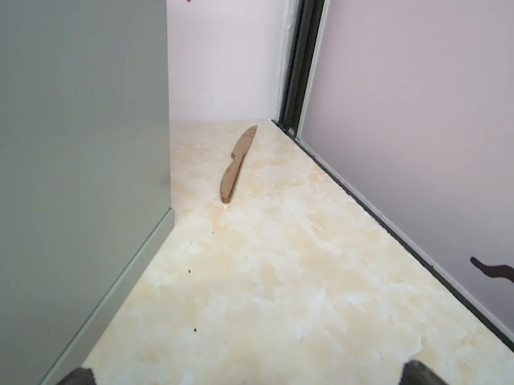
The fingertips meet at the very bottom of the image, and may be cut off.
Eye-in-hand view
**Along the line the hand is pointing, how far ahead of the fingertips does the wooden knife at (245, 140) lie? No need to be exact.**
Roughly 39cm ahead of the tips.

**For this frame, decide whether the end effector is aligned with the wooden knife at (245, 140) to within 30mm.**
Nope

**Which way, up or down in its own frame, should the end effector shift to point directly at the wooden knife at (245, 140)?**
Move the gripper down.

